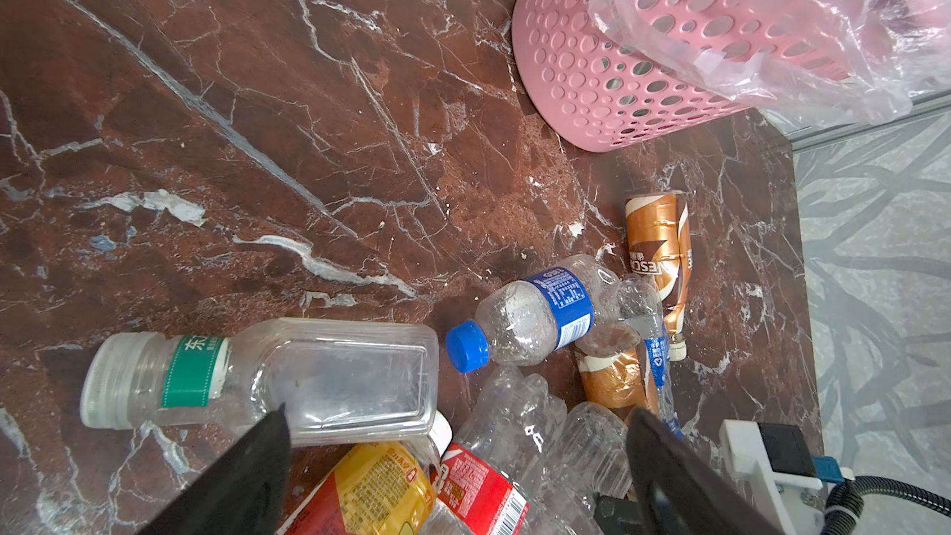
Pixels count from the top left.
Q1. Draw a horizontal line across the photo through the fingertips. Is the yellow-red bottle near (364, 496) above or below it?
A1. below

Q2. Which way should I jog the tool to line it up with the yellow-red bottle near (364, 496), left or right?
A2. left

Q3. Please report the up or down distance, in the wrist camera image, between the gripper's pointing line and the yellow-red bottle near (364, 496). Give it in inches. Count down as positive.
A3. 4.9

